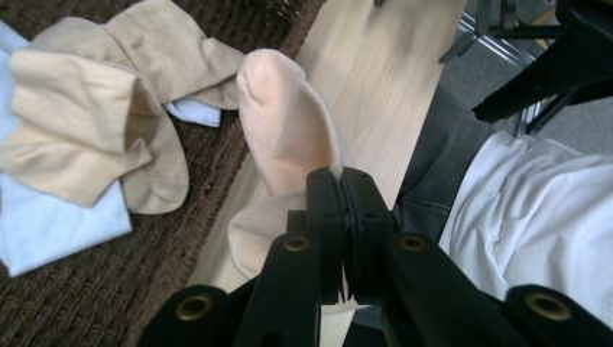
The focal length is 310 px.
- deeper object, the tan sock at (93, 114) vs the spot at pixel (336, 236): tan sock at (93, 114)
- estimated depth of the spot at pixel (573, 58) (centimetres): 42
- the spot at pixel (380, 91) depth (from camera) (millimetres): 353
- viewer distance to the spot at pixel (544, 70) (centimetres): 47
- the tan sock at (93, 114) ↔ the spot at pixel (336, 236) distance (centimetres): 22
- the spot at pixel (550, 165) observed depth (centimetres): 41
